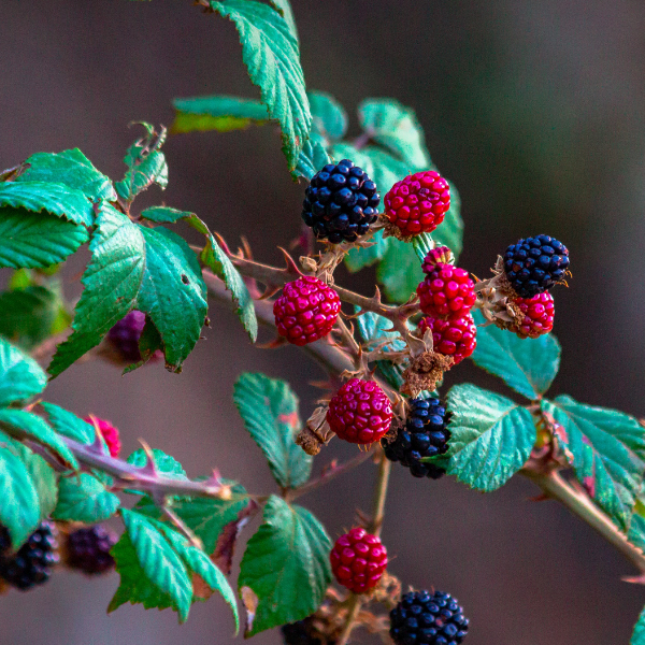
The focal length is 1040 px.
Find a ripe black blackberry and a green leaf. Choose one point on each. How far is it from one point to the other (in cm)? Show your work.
Ripe black blackberry: pixel (420, 438), depth ≈ 23.5 cm
Green leaf: pixel (104, 284), depth ≈ 21.1 cm
Gap across the image ≈ 7.4 cm
Depth gap = 23.5 - 21.1 = 2.4 cm
Straight-line distance = sqrt(gap across the image^2 + depth gap^2) = sqrt(7.4^2 + 2.4^2) = 7.8 cm
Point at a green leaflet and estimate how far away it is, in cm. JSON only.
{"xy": [285, 565], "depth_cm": 25.8}
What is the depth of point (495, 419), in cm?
25.4
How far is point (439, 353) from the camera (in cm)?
22.6
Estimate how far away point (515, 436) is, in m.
0.254
